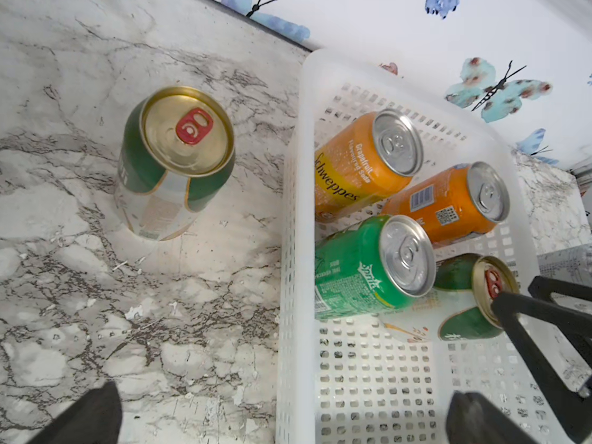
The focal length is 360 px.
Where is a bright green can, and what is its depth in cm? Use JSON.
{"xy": [374, 266], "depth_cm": 23.1}
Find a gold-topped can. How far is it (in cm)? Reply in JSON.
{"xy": [177, 154], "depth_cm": 19.3}
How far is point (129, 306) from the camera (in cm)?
26.1
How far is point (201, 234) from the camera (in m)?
0.30
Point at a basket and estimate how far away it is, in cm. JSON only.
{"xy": [367, 388], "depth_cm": 33.1}
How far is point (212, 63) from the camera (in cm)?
36.3
